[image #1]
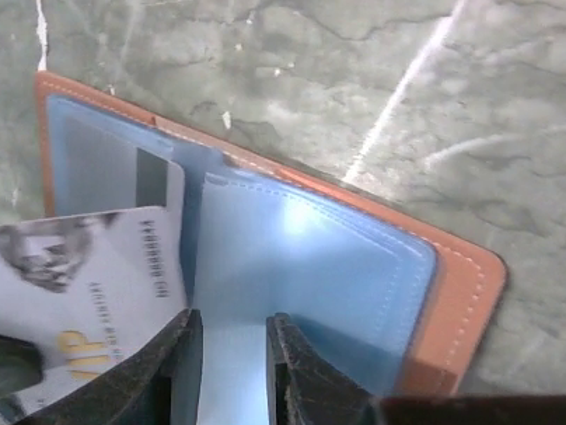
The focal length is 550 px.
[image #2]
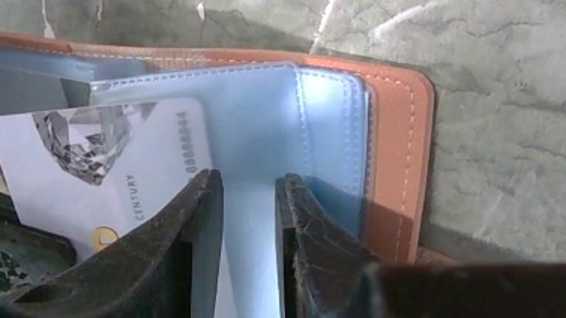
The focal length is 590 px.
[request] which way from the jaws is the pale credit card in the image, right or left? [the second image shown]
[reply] left
